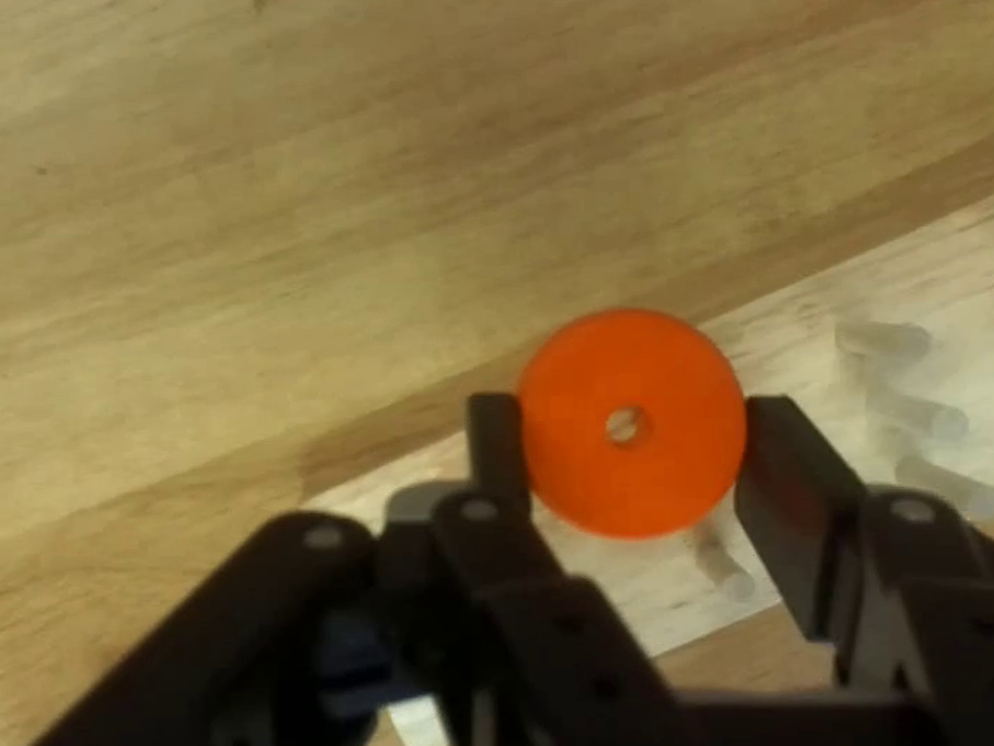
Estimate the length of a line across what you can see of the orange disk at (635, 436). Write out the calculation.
Real size ≈ 3.5 cm
Endpoints: (621, 309), (646, 536)
Size in the image = sqrt((646 - 621)^2 + (536 - 309)^2) = 228 px
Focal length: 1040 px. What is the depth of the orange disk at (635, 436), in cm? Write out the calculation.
Distance from the camera = focal length * real size / size in the image = 1040 * 3.5 / 228 = 16.0 cm
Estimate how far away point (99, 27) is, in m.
0.201
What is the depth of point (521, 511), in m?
0.127
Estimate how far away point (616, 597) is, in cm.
20.5
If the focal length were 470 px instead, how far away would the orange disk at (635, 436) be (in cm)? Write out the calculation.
Distance from the camera = focal length * real size / size in the image = 470 * 3.5 / 228 = 7.2 cm
